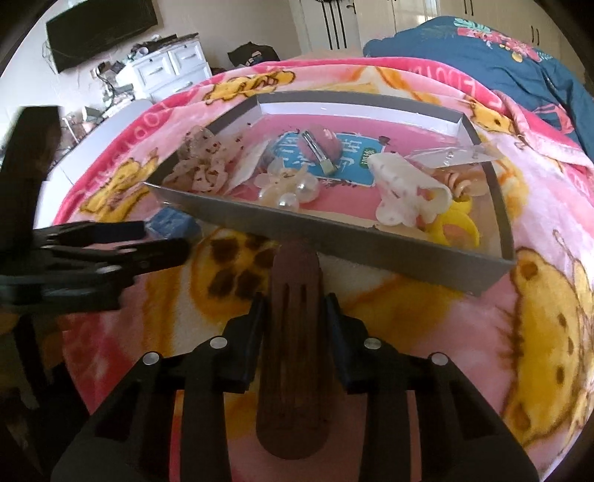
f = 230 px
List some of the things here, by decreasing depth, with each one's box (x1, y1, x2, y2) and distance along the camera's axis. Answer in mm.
1. pink hair clip: [297, 126, 343, 176]; 187 mm
2. yellow hair tie: [426, 199, 480, 248]; 130 mm
3. clear plastic bag: [405, 144, 502, 169]; 127 mm
4. white hair claw clip: [368, 153, 452, 227]; 116 mm
5. gray cardboard box: [146, 91, 515, 294]; 98 mm

